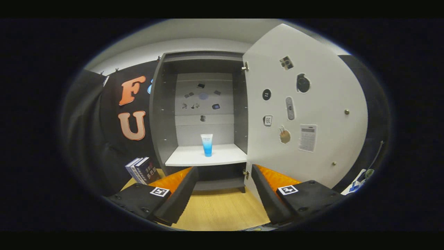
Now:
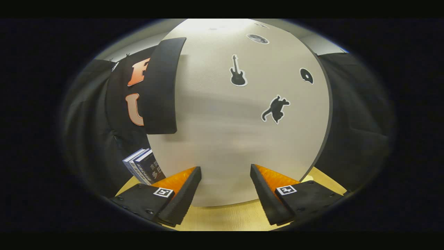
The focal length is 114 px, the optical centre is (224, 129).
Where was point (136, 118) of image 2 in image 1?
[128, 134]
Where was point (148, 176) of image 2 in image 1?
[145, 177]
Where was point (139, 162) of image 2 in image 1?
[138, 166]
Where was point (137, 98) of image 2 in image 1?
[128, 116]
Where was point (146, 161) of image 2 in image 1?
[143, 166]
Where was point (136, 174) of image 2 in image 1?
[135, 176]
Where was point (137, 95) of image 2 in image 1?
[128, 114]
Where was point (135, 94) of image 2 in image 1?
[126, 113]
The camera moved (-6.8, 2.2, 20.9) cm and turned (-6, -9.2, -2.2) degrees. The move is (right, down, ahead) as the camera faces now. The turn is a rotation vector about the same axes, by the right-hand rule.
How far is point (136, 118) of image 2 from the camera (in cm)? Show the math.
Same point in image 1: (128, 134)
Lens distortion: too large to triangulate
Depth ≈ 61.8 cm
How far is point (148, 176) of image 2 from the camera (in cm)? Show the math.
Same point in image 1: (145, 177)
Lens distortion: too large to triangulate
Depth ≈ 32.6 cm
